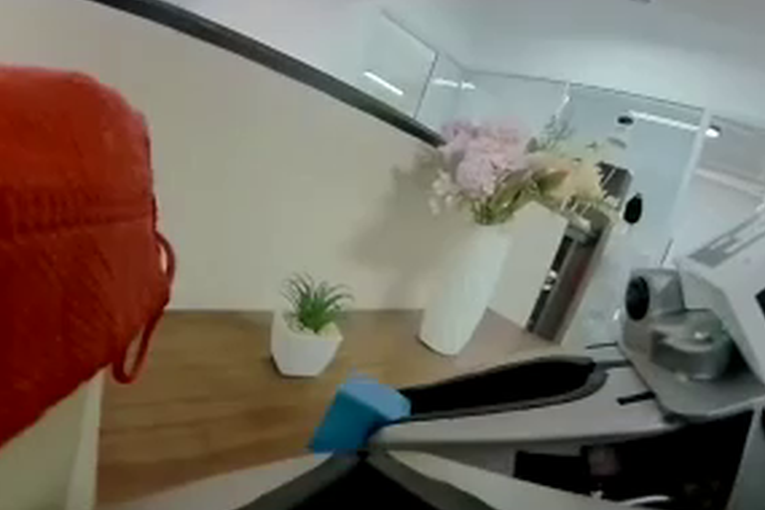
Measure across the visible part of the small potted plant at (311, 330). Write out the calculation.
Real size ≈ 6.2 cm
Edge pixels: (273, 318), (340, 339)
Apparent size = √((340 - 273)² + (339 - 318)²) = 70 px
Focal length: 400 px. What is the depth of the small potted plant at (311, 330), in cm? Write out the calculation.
Distance from the camera = focal length · real size / apparent size = 400 · 6.2 / 70 = 35.4 cm
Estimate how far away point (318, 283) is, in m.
0.496
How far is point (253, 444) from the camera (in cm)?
25.5
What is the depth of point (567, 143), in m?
0.450
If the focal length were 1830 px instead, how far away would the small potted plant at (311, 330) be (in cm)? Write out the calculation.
Distance from the camera = focal length · real size / apparent size = 1830 · 6.2 / 70 = 162.1 cm
